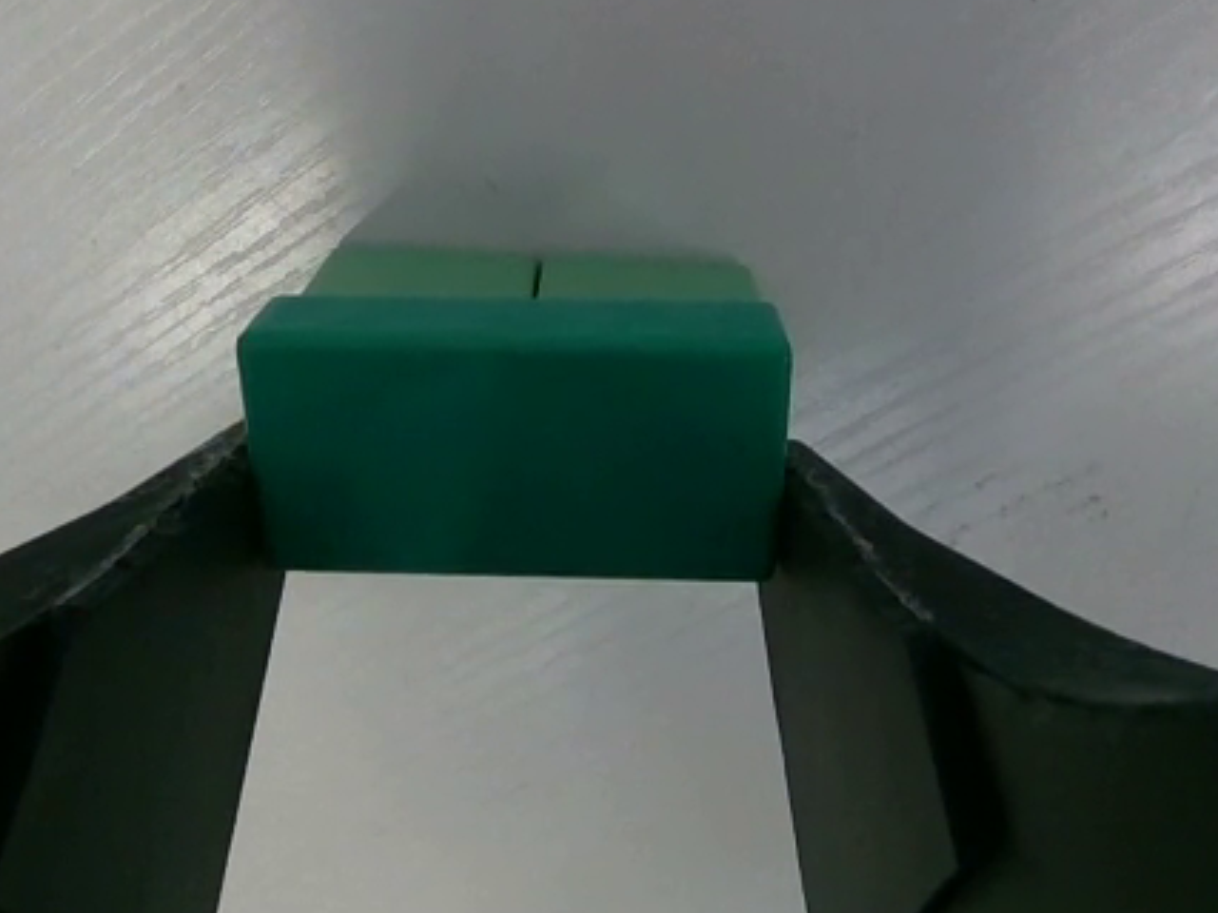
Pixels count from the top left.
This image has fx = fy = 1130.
Prompt: Does a 6cm opening suffice to grasp the green block at (506, 435) across its width? (Y/N)
Response: Y.

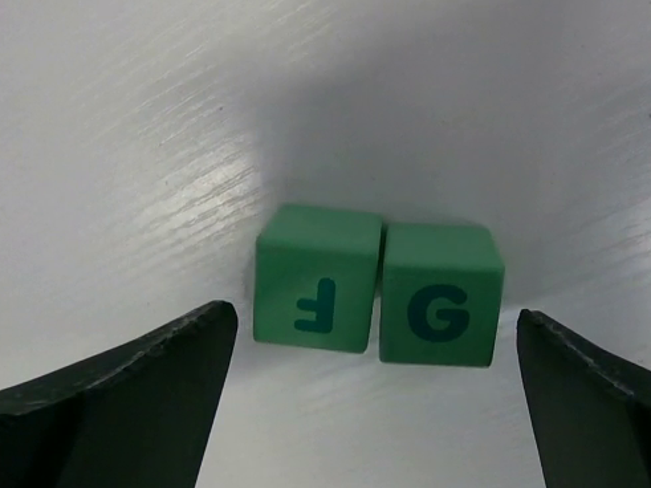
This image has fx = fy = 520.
Prompt: Does a 1.5cm opening suffice to grasp the green brick at (316, 253) across its width? (Y/N)
Response: N.

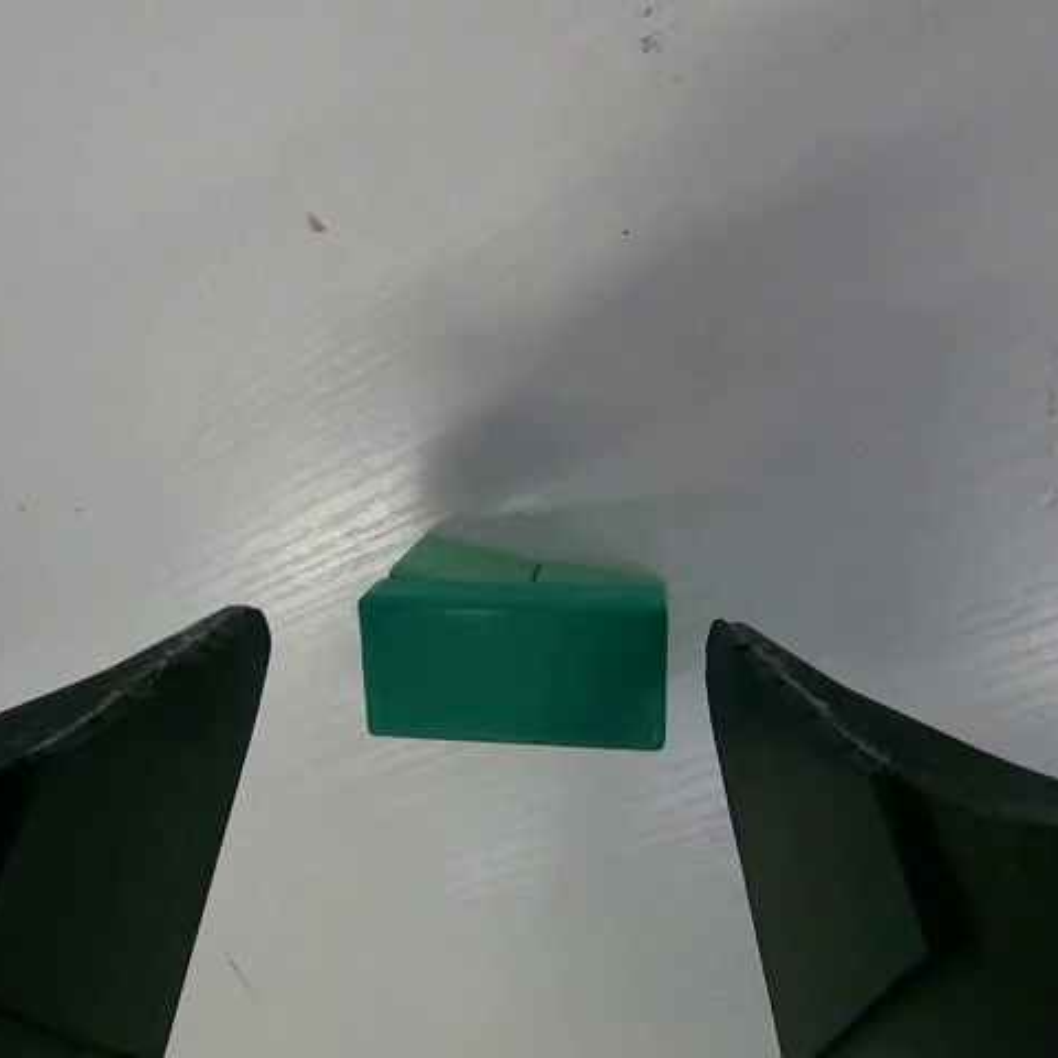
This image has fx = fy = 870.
Prompt: Does a 9cm opening suffice to grasp the green arched block at (488, 644) across its width? (Y/N)
Response: Y.

